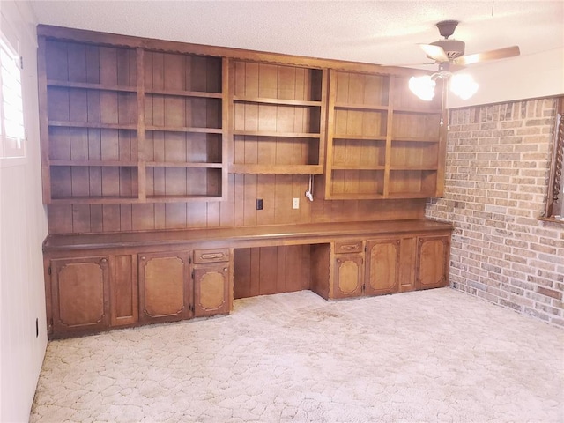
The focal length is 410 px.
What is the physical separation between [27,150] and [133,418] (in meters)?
1.80

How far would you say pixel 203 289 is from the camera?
3.76m

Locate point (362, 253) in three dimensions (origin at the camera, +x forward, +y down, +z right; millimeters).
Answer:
(4379, 442, 851)

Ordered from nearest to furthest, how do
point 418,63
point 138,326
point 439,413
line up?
point 439,413 → point 138,326 → point 418,63

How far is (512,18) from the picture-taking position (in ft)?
9.73

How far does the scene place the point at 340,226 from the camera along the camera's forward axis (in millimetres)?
4504

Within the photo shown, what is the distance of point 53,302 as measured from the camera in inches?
129

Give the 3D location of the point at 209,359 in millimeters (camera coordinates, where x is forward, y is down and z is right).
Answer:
(3074, 1094, -539)

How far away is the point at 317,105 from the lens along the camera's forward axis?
4297 millimetres

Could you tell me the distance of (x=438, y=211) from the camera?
510cm

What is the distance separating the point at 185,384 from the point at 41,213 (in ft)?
5.82

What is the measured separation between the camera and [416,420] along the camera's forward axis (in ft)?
7.82

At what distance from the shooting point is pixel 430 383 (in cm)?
279

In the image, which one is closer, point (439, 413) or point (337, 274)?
point (439, 413)

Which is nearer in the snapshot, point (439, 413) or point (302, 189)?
point (439, 413)

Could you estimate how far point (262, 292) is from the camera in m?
4.53

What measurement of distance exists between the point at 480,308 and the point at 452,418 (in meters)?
2.08

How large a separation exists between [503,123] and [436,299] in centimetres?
196

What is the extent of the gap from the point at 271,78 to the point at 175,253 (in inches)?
80.0

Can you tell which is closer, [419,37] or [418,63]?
[419,37]

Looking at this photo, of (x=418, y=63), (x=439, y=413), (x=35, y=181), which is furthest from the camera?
(x=418, y=63)

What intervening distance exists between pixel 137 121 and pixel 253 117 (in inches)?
45.8

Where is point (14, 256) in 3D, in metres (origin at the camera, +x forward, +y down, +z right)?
(2.12, 0.23, -1.37)
